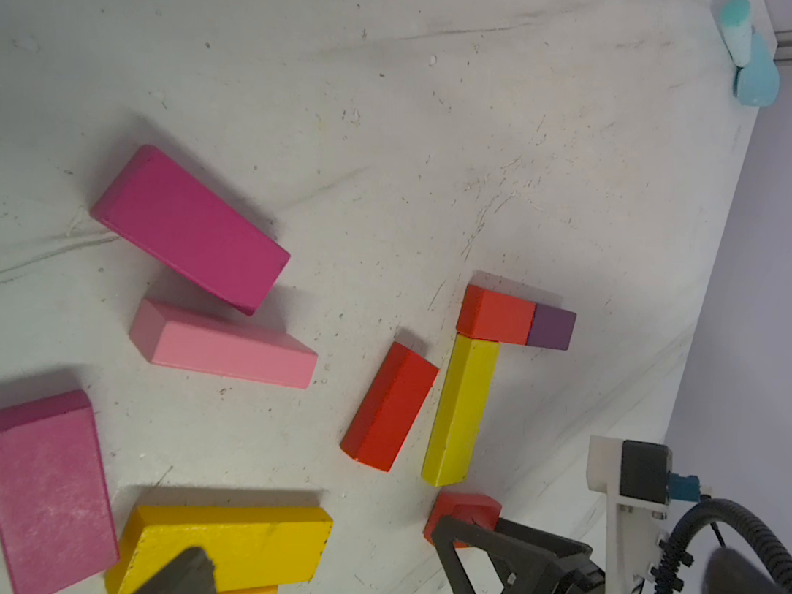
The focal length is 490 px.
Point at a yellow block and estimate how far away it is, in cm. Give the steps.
Location: (473, 356)
Endpoints: (441, 486), (478, 340)
Size in the image = sqrt((478 - 441)**2 + (486 - 340)**2) = 151 px
Real size ~ 8.9 cm
Distance = focal length * real size / size in the image = 490 * 8.9 / 151 = 28.9 cm
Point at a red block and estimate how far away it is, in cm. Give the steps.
Location: (390, 408)
Endpoints: (366, 395), (414, 420)
Size in the image = sqrt((414 - 366)**2 + (420 - 395)**2) = 54 px
Real size ~ 3.1 cm
Distance = focal length * real size / size in the image = 490 * 3.1 / 54 = 28.1 cm
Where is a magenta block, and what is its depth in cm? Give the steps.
Location: (39, 447)
Endpoints: (28, 403), (73, 583)
Size in the image = sqrt((73 - 28)**2 + (583 - 403)**2) = 186 px
Real size ~ 6.2 cm
Distance = focal length * real size / size in the image = 490 * 6.2 / 186 = 16.3 cm
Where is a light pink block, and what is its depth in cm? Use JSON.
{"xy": [185, 341], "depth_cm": 16.6}
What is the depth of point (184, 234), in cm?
17.0
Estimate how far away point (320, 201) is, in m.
0.22
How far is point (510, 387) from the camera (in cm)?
36.8
